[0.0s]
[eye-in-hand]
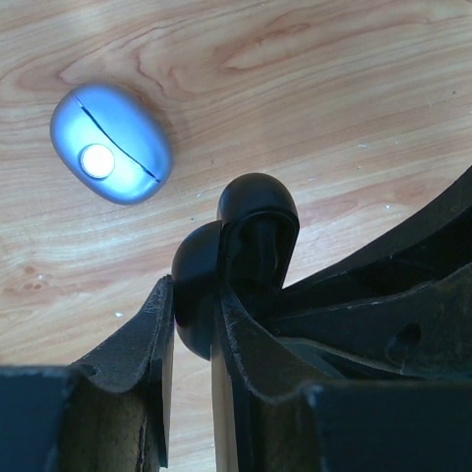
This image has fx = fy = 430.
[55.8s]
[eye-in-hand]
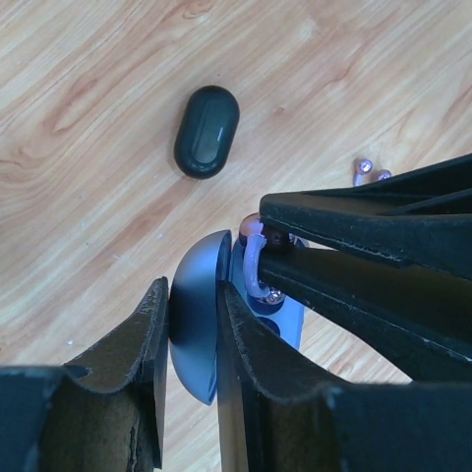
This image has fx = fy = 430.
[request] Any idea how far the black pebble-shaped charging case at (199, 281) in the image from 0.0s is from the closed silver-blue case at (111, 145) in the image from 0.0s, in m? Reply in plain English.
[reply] Best guess: 0.108 m.
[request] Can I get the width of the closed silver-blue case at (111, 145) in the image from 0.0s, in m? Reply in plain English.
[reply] It measures about 0.061 m.
